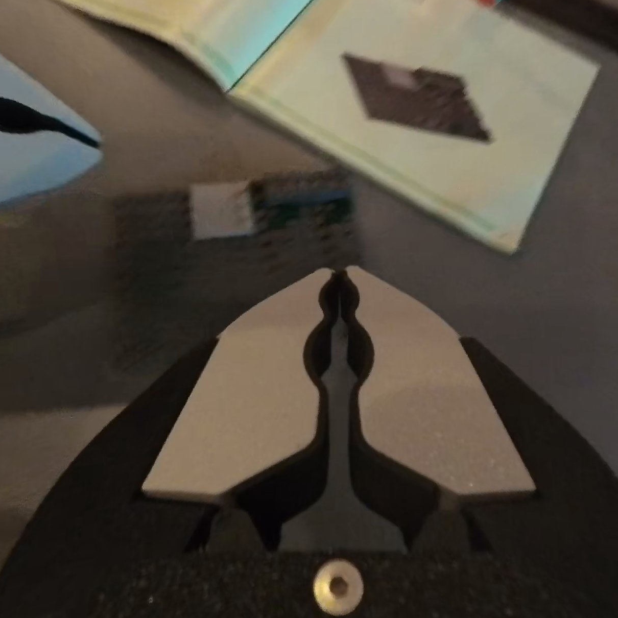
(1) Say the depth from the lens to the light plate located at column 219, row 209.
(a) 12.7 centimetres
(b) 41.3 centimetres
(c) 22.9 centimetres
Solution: (c)
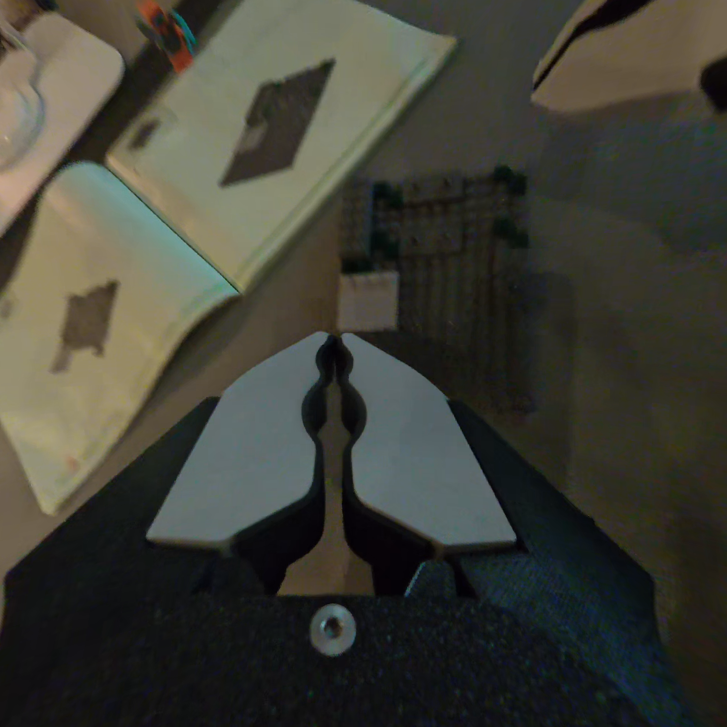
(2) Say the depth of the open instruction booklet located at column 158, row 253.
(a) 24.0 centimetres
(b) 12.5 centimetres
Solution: (a)
